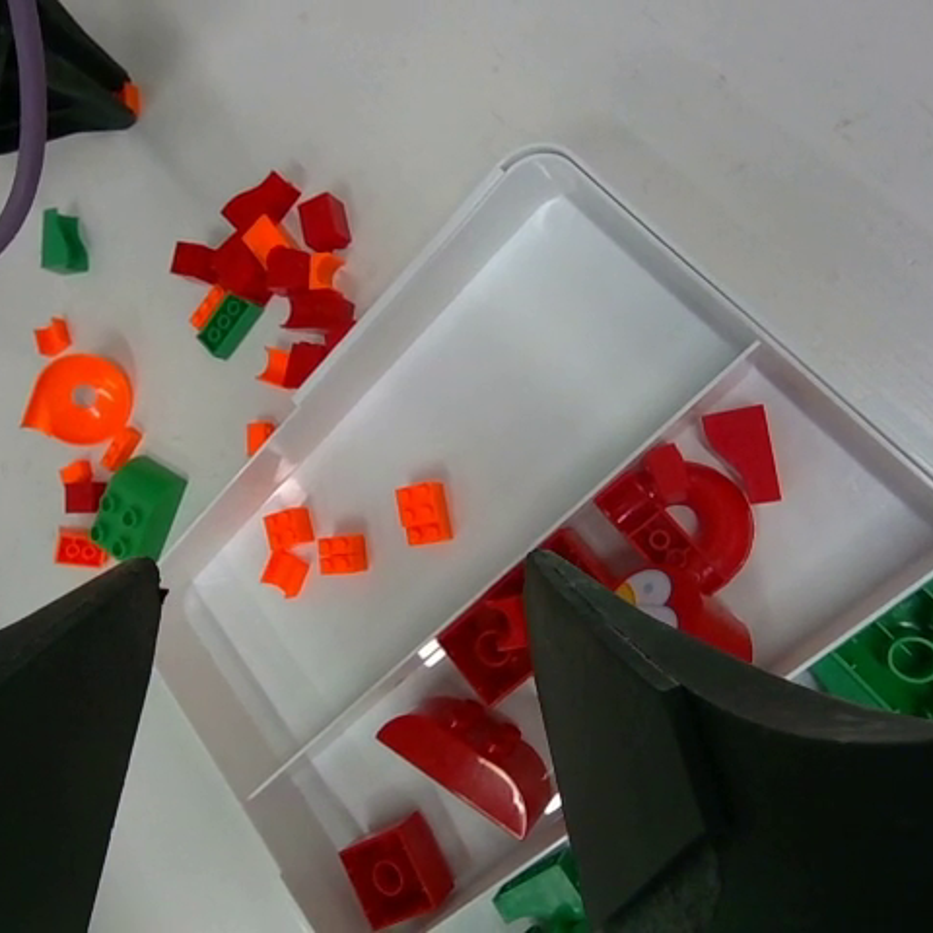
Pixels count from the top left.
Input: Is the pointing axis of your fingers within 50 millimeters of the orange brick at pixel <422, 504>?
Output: no
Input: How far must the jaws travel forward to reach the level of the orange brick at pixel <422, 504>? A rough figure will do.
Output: It's 105 millimeters.
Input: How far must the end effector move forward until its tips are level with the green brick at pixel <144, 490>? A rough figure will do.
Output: 151 millimeters more.
